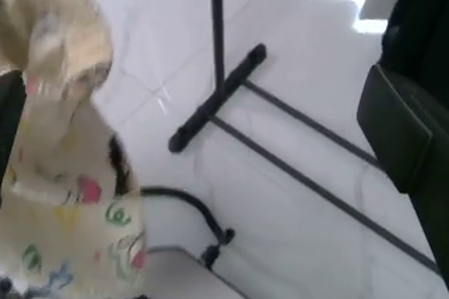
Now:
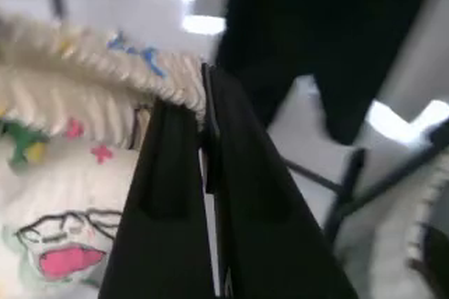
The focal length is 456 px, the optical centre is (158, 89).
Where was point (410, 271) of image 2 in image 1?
out of view
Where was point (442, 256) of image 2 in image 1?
out of view
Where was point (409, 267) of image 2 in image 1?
out of view
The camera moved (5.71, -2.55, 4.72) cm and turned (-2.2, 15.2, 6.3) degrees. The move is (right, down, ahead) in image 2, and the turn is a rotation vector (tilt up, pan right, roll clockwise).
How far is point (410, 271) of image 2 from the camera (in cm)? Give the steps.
In image 1: out of view, so can't triangulate
Estimated depth ≈ 58.6 cm
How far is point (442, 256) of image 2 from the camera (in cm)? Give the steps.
In image 1: out of view, so can't triangulate
Estimated depth ≈ 88.8 cm
